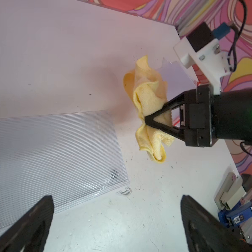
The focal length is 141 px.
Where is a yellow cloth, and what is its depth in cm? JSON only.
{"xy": [148, 96], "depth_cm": 21.2}
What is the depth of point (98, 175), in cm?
29.6
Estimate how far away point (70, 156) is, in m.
0.283
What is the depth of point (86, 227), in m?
0.258
